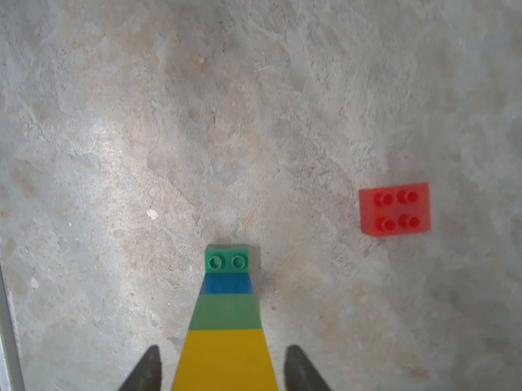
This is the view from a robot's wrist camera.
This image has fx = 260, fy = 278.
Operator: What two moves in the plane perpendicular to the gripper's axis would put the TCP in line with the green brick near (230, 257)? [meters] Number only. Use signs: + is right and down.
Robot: +0.003, +0.027
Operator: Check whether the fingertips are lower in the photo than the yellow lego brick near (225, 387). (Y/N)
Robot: N.
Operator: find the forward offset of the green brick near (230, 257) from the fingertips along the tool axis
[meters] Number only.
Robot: 0.090
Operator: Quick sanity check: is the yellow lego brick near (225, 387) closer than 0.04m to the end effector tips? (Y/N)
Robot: Y.
